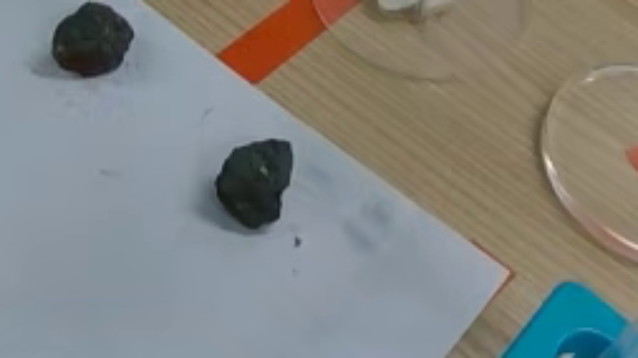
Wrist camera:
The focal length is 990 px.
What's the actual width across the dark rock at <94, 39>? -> 1.0 inches
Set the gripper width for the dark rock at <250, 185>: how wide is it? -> 0.9 inches
